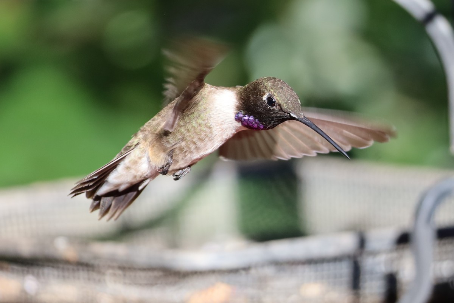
the hovering hummingbird near (x=220, y=129) depth (centimeters): 17.9
